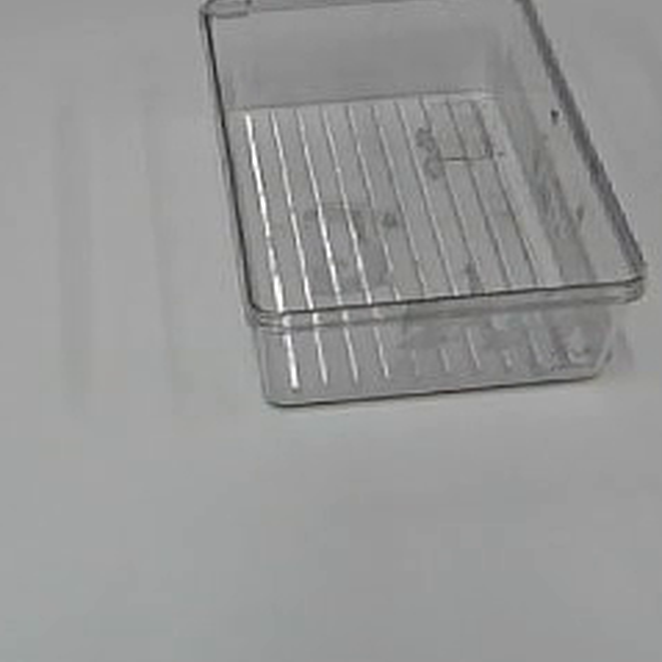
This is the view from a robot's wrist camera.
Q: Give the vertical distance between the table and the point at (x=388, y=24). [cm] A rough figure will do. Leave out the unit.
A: 3
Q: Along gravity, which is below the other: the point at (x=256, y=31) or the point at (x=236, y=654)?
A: point at (x=236, y=654)
